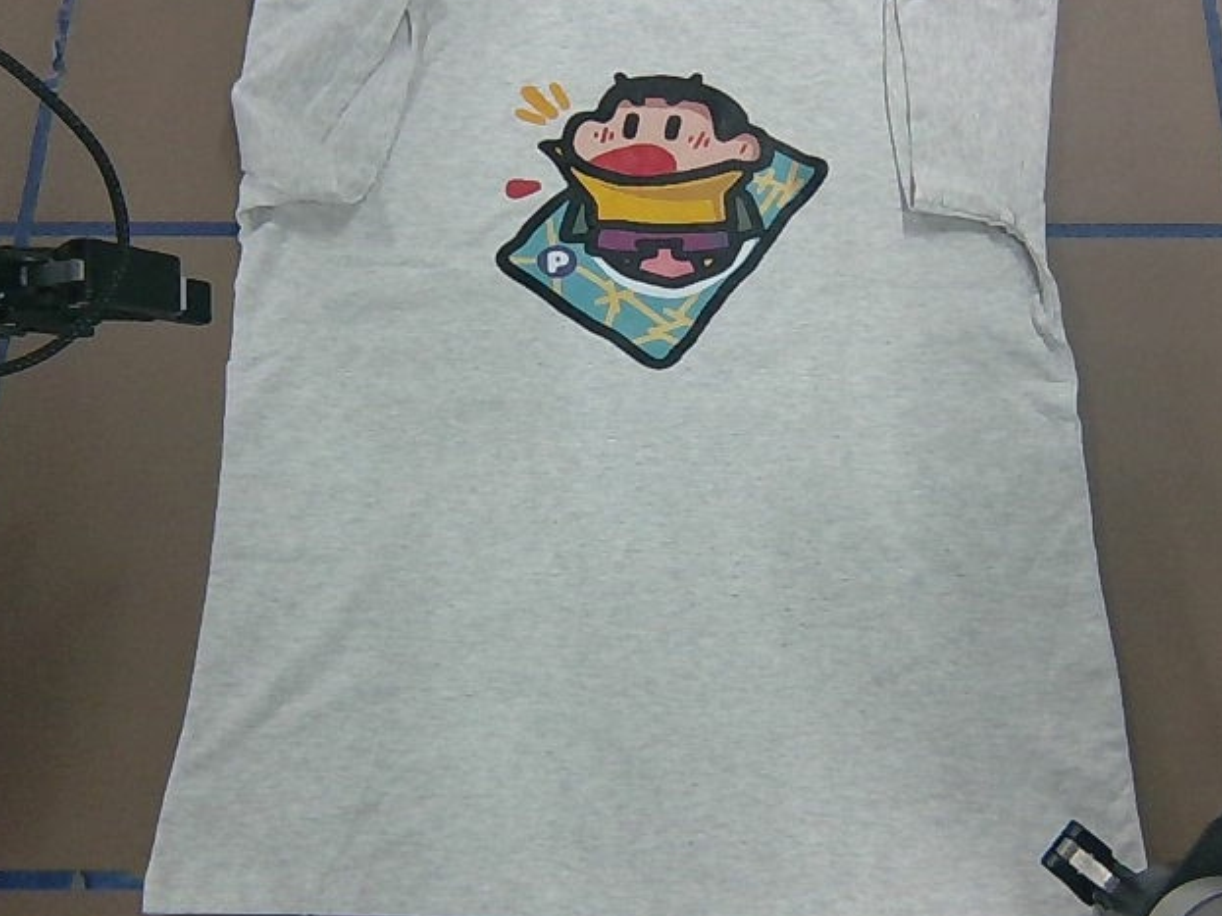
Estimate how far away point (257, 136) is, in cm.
89.7
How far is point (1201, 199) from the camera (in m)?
0.910
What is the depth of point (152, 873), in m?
0.752
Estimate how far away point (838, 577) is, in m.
0.816
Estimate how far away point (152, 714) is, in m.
0.789
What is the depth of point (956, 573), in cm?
81.8
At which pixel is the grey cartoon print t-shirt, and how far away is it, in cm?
(644, 473), 83.9 cm
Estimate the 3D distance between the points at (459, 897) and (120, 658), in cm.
24.3
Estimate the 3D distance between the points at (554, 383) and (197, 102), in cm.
32.2
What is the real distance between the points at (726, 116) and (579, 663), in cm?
38.2
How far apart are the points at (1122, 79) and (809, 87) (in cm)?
21.7
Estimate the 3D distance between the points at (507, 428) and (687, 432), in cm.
11.2
